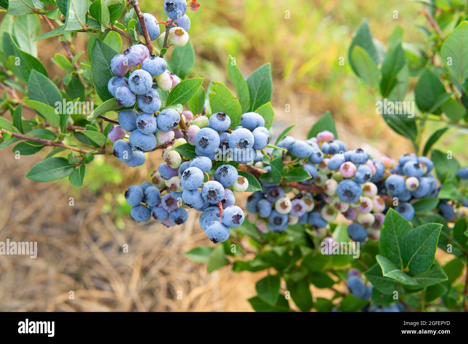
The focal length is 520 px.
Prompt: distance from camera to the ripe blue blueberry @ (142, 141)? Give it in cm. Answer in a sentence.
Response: The depth of the ripe blue blueberry @ (142, 141) is 29.3 centimeters.

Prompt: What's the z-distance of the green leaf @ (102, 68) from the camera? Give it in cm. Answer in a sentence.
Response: Looking through the camera, the green leaf @ (102, 68) is about 29.3 centimeters away.

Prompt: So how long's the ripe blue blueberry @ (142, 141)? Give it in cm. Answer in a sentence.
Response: Taking its longest dimension, the ripe blue blueberry @ (142, 141) measures about 1.6 centimeters.

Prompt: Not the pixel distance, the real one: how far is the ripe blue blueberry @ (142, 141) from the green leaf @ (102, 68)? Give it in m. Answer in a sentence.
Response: The actual distance between the ripe blue blueberry @ (142, 141) and the green leaf @ (102, 68) is close to 0.047 meters.

